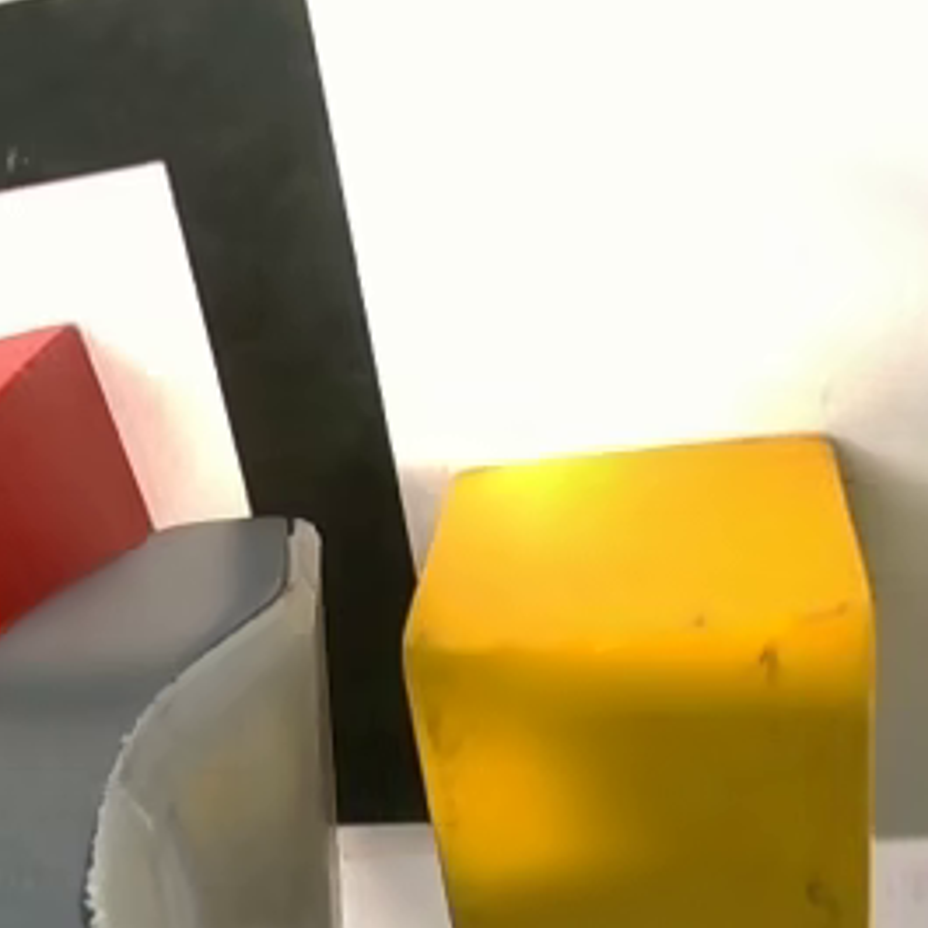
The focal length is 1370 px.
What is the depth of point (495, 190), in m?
0.138
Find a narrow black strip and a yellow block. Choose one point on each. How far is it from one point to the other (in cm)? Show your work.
Narrow black strip: at (180, 64), depth ≈ 13.7 cm
Yellow block: at (639, 625), depth ≈ 11.7 cm
Gap in the image plane ≈ 7.0 cm
Depth gap = 13.7 - 11.7 = 2.0 cm
Total distance = sqrt(gap in the image plane^2 + depth gap^2) = sqrt(7.0^2 + 2.0^2) = 7.3 cm
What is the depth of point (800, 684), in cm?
11.4
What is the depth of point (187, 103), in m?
0.139
